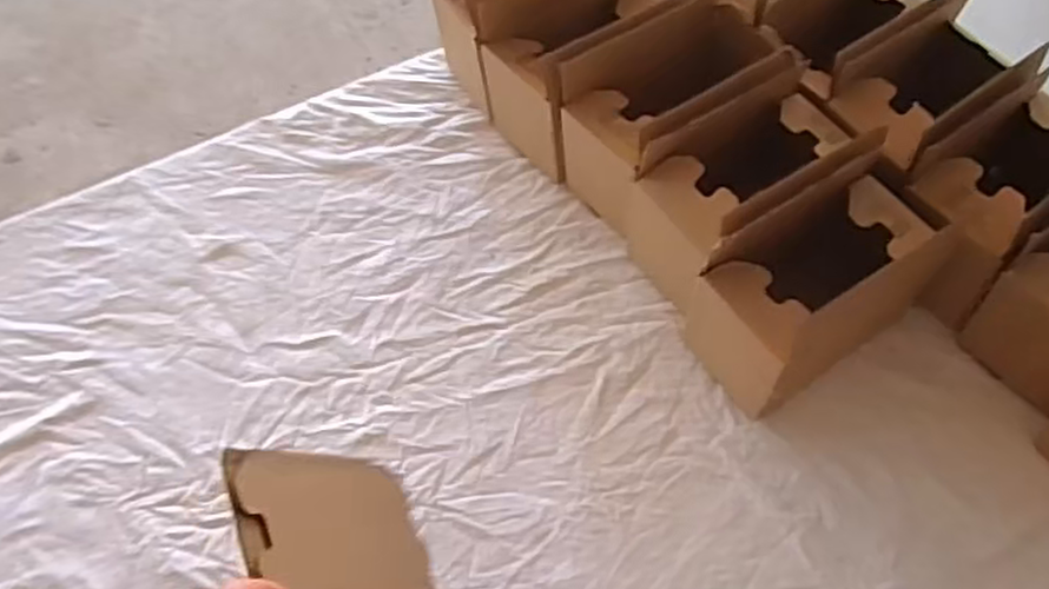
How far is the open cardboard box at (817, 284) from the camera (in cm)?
74.4
